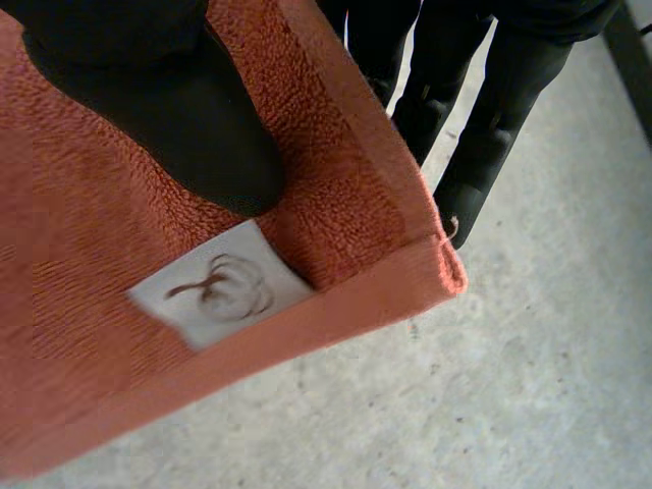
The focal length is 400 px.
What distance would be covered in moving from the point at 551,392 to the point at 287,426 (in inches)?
21.52

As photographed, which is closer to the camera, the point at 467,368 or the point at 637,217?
the point at 467,368

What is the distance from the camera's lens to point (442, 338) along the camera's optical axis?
0.687 m

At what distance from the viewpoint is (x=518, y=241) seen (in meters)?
0.814

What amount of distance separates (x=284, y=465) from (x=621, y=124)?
45.83 inches

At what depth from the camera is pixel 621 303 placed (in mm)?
927

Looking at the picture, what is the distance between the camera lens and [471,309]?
0.726 m

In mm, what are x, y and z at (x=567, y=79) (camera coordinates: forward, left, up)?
(984, -608, 400)

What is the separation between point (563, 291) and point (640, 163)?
1.672ft

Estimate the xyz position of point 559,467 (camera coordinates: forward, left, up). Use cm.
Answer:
(75.3, -45.0, -42.9)

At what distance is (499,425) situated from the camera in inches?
27.89

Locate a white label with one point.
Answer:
(219, 286)

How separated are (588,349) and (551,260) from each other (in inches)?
8.17

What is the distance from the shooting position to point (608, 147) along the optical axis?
3.321 ft

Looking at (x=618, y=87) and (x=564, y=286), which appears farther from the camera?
(x=618, y=87)

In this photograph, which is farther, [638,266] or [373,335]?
[638,266]

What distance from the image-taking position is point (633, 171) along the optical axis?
41.01 inches

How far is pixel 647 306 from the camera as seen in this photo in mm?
967
